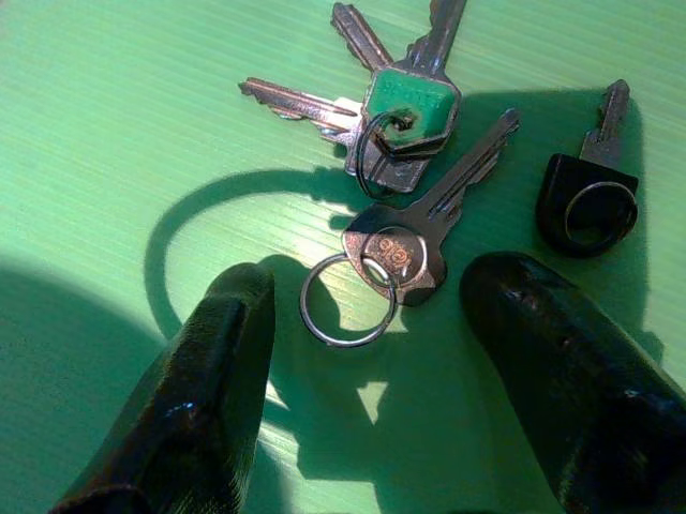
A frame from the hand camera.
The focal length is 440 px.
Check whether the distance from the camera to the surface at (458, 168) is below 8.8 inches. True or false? true
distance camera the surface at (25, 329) 4.9 inches
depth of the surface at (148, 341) 4.6 inches
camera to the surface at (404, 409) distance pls 4.2 inches
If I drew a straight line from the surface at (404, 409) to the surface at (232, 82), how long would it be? 3.8 inches
